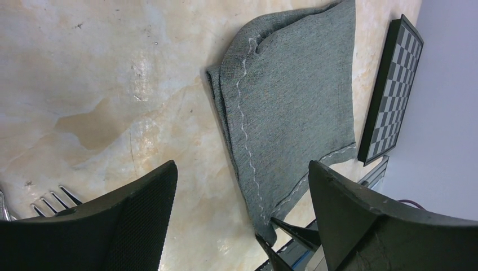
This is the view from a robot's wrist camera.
The remaining forward travel before the fingers are even with the cloth located at 281,78 is 13 cm.
